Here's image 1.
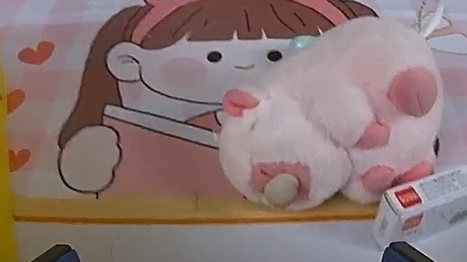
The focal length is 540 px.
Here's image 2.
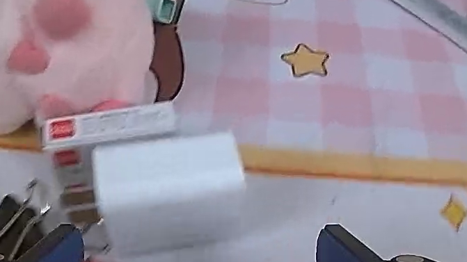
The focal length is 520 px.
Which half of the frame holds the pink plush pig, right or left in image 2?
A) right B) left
B) left
